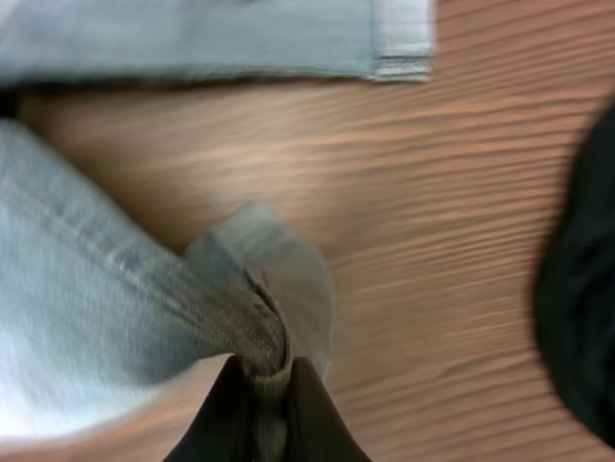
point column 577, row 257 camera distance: 0.264 m.
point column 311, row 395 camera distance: 0.072 m.
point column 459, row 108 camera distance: 0.272 m.
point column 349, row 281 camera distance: 0.272 m.
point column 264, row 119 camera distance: 0.262 m.
